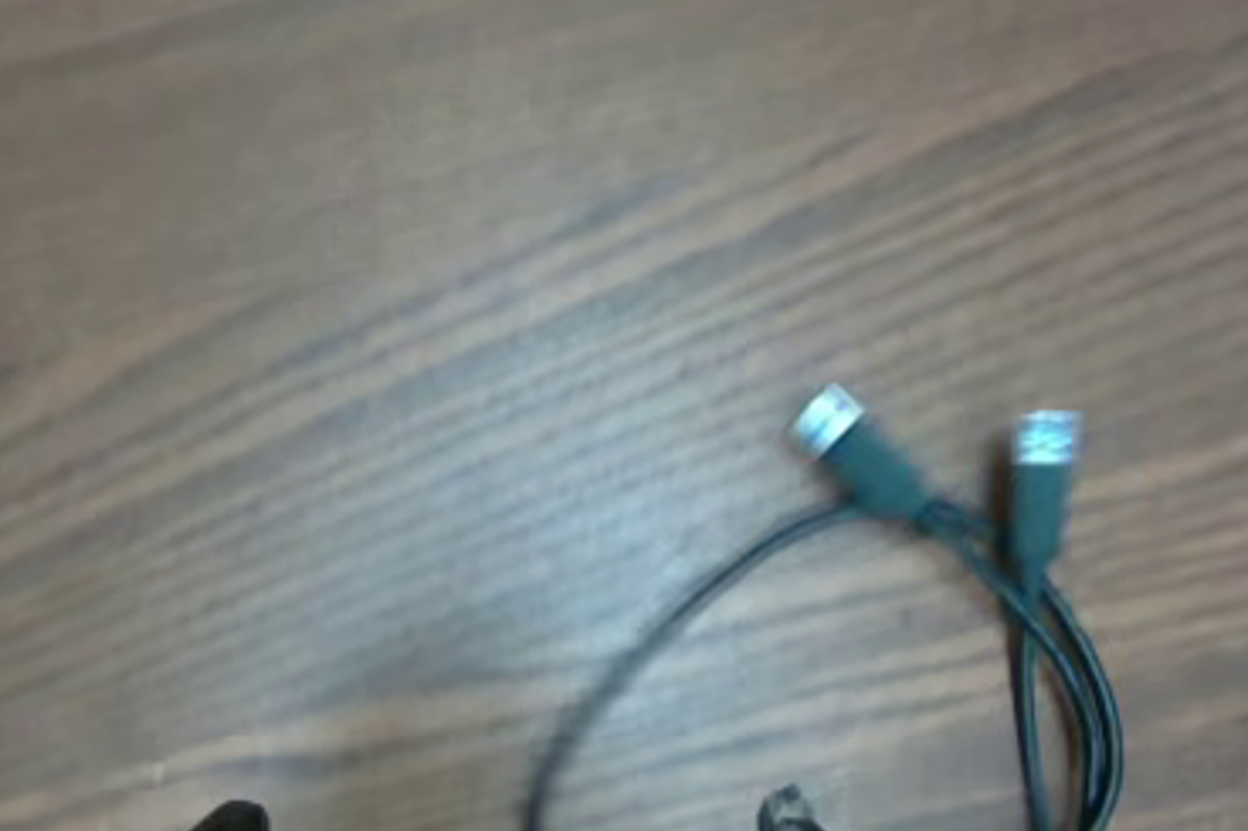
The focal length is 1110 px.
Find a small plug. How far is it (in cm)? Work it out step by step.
Position in the image: (835, 429)
Edges: (812, 405), (914, 514)
Apparent span = √((914 − 812)² + (514 − 405)²) = 149 px
True span ≈ 4.1 cm
Depth = focal length × true span ÷ apparent span = 1110 × 4.1 ÷ 149 = 30.5 cm
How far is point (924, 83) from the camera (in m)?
0.335
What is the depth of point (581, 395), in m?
0.314
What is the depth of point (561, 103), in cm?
33.1
